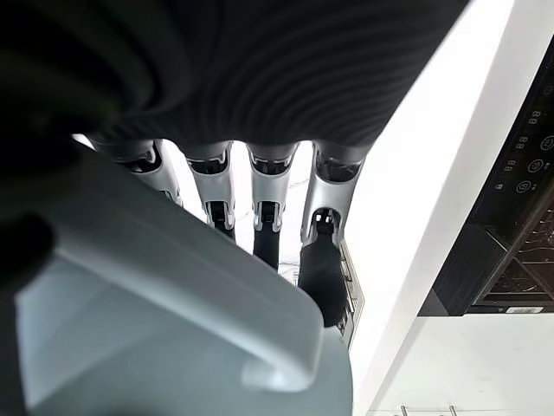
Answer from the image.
Next: the point at column 151, row 111 or the point at column 320, row 347, which is closer to the camera?
Answer:
point at column 151, row 111
What depth would a depth sensor at the camera report for the point at column 150, row 339? Measure in inches. Roughly is fine. Number only.
Answer:
3
Tell me the distance from the camera to the point at column 289, row 359. Measure in inches. Roughly is fine. Number only.
Answer:
3
